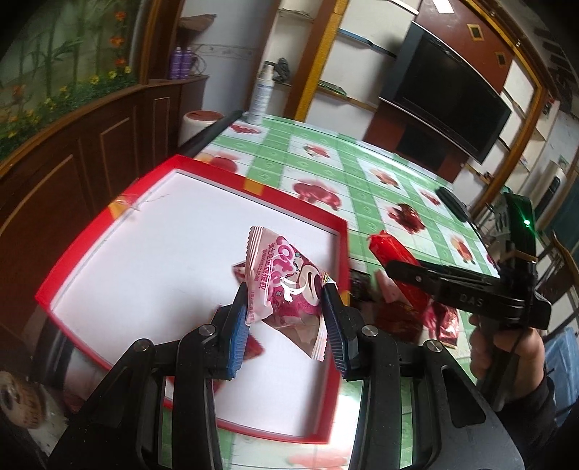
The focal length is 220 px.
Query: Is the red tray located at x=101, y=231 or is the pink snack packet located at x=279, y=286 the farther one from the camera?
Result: The red tray
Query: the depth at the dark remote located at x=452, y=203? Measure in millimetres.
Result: 573 mm
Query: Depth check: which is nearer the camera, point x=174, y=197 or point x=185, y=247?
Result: Point x=185, y=247
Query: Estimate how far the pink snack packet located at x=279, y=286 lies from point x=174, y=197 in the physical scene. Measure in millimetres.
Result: 217 mm
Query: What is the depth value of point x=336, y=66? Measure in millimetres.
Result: 1190 mm
